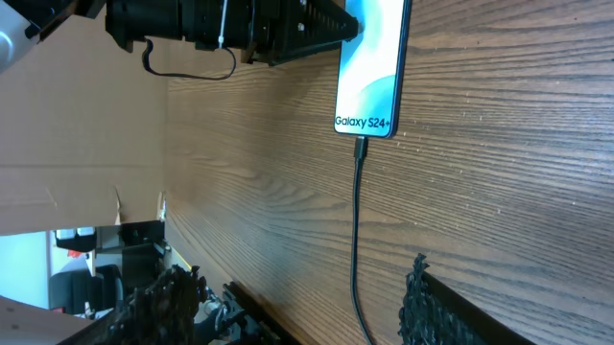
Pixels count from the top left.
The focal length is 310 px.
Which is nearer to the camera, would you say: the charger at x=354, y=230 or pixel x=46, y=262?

The charger at x=354, y=230

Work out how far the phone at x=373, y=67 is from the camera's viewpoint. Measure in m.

Approx. 0.294 meters

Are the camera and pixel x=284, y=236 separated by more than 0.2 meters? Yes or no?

Yes

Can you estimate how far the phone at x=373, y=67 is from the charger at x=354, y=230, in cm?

Approx. 16.6 centimeters

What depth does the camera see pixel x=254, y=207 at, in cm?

Approx. 48.4 centimeters

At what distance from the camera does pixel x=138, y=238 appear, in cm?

Approx. 332.5 centimeters

